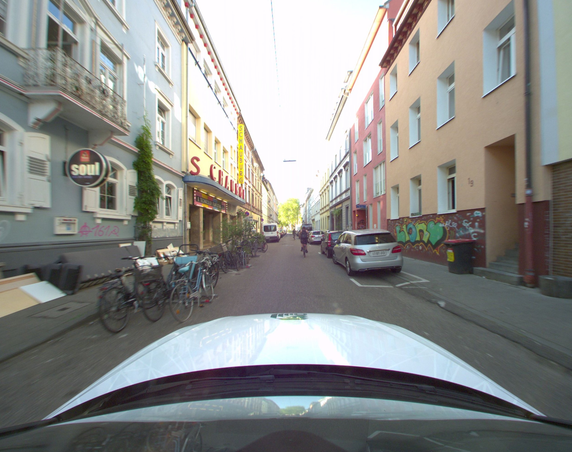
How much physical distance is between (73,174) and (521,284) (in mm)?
11610

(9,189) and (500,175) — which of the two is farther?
(500,175)

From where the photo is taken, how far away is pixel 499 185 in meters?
6.61

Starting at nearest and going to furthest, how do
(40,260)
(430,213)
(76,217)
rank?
(40,260) < (76,217) < (430,213)

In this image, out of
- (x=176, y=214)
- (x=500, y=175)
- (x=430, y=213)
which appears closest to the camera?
(x=500, y=175)

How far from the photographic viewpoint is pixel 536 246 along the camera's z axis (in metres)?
5.18

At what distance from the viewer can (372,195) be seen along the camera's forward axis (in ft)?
52.3

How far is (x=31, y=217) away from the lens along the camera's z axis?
5171 millimetres

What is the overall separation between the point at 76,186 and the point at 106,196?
151 centimetres

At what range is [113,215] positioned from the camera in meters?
7.41

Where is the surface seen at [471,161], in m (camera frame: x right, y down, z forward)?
(5.84, -2.00, 7.03)

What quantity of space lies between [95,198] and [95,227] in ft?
2.88

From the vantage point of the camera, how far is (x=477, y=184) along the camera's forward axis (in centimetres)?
682

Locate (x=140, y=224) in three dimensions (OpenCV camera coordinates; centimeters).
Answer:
(-576, -6, 881)

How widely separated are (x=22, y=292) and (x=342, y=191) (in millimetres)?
24220

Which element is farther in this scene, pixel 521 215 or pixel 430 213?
pixel 430 213

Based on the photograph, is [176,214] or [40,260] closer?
[40,260]

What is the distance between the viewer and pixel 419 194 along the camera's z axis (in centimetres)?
1046

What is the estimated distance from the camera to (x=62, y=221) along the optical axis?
581 cm

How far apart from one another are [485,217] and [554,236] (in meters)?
1.69

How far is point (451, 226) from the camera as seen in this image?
26.0 ft

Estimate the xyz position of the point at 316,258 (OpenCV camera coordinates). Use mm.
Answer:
(1666, 1762, 12103)

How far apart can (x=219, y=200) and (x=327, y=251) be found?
10.3 meters
